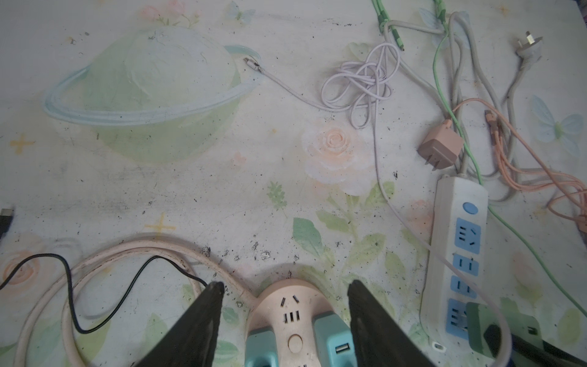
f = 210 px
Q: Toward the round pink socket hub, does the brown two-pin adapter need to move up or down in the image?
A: down
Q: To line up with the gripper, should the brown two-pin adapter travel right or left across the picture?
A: left
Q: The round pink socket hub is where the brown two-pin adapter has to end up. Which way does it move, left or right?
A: left
